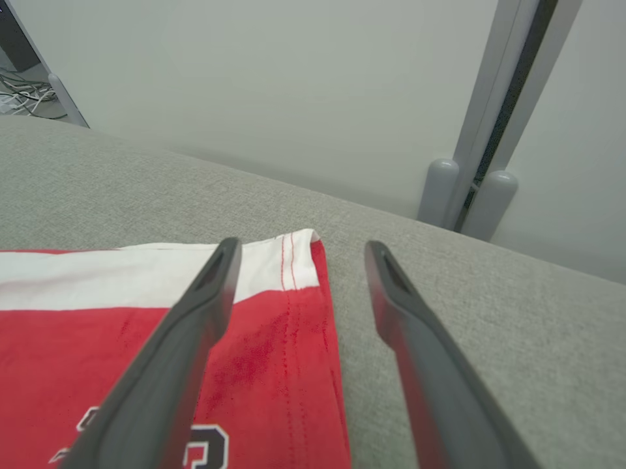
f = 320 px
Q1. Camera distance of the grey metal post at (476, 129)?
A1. 15 in from the camera.

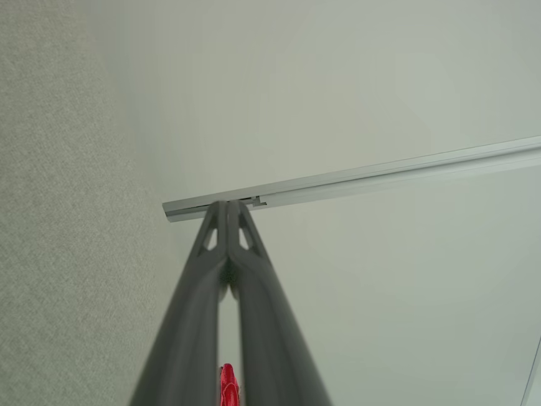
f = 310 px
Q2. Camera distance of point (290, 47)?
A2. 24 in from the camera.

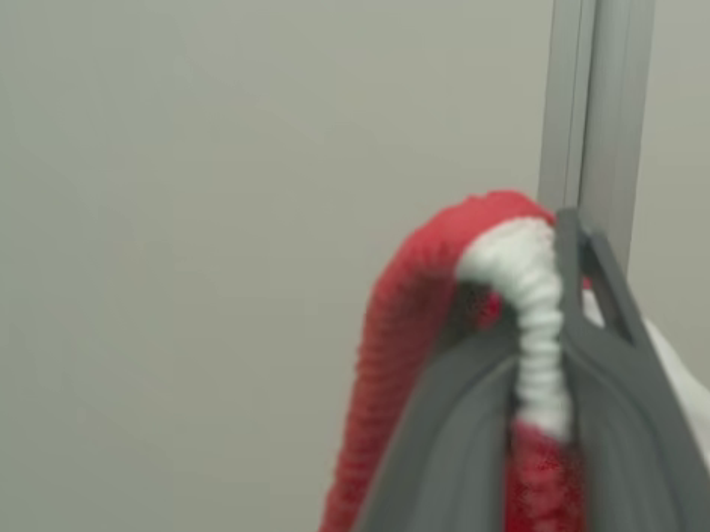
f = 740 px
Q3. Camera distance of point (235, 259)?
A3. 17 in from the camera.

